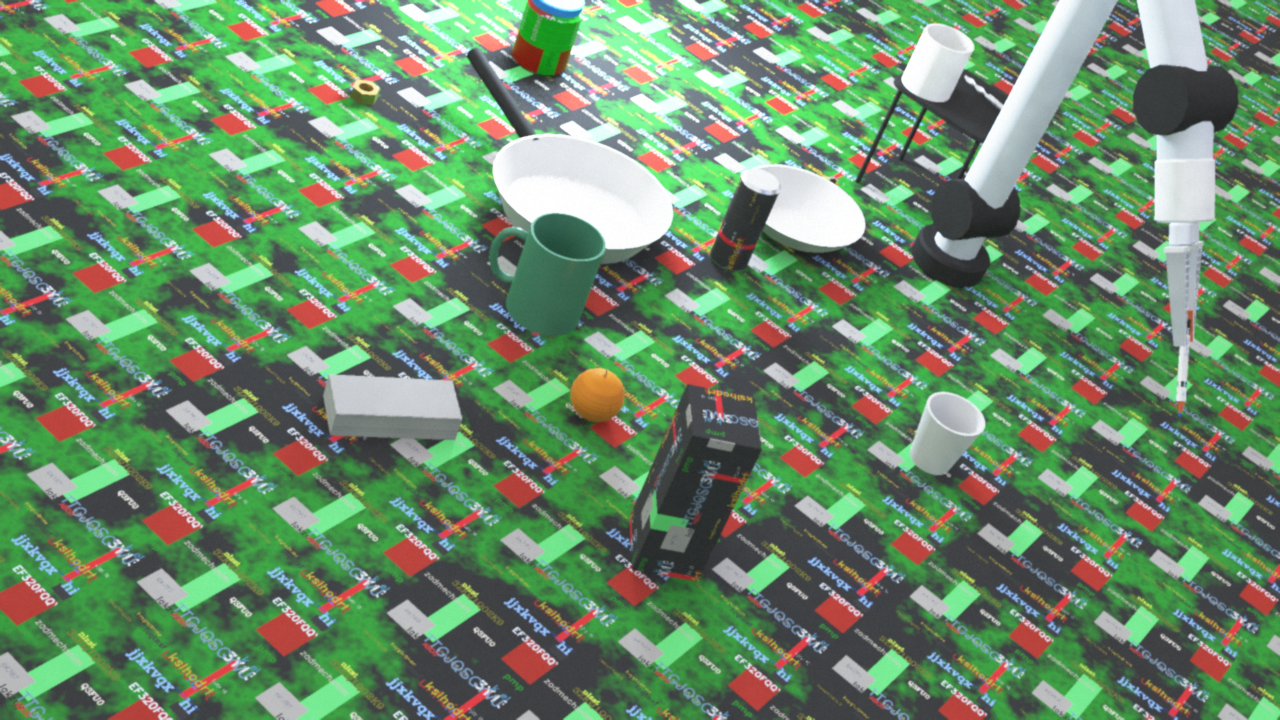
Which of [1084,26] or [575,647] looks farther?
[1084,26]

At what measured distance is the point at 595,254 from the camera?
1.969m

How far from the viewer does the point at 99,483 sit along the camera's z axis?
1593 mm

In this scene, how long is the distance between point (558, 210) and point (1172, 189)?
76.1 centimetres

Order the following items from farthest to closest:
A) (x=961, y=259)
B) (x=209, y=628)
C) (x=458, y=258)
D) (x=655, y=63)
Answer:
(x=655, y=63) → (x=961, y=259) → (x=458, y=258) → (x=209, y=628)

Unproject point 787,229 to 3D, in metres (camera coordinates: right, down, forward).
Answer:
(0.204, -0.180, 2.301)

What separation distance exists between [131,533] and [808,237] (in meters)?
1.078

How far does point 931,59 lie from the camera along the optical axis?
2306mm

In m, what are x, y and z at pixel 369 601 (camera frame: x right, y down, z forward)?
(-0.257, 0.230, 1.585)

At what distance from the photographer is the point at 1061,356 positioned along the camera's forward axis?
7.475 ft

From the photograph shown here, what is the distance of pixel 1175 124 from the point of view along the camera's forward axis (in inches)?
76.77

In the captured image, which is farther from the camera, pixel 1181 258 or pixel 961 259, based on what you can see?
pixel 961 259

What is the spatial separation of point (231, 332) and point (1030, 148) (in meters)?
1.071

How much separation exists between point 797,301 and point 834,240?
0.529 ft

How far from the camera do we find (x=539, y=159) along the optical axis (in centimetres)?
221.6

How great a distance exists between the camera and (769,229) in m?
2.226

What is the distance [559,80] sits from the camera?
2425mm
